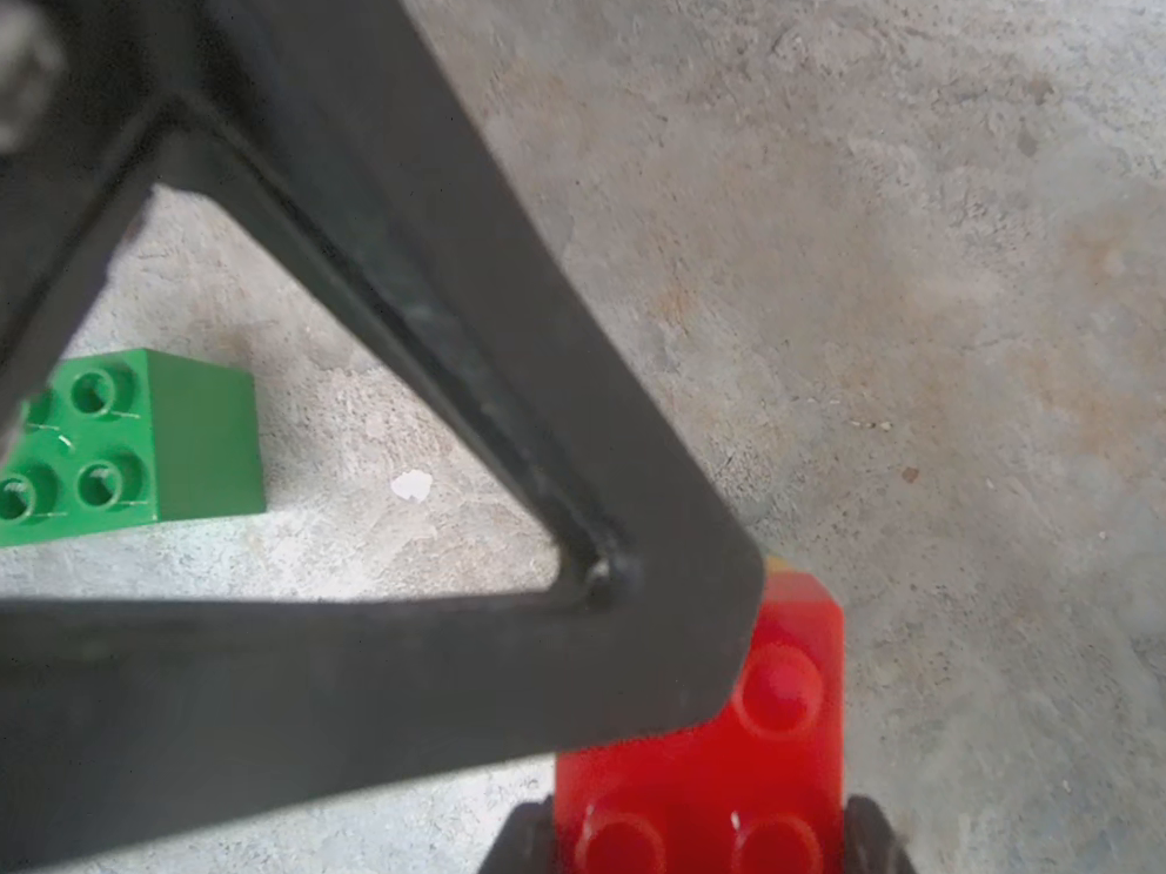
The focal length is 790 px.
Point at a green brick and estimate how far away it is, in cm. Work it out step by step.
Position in the image: (138, 446)
Opposite edges: (108, 354), (131, 526)
Size in the image = √((131 - 108)² + (526 - 354)²) = 174 px
True size ≈ 3.1 cm
Distance from the camera = focal length · true size / size in the image = 790 · 3.1 / 174 = 14.1 cm
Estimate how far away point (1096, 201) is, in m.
0.20
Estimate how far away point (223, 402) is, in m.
0.18
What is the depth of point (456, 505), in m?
0.19
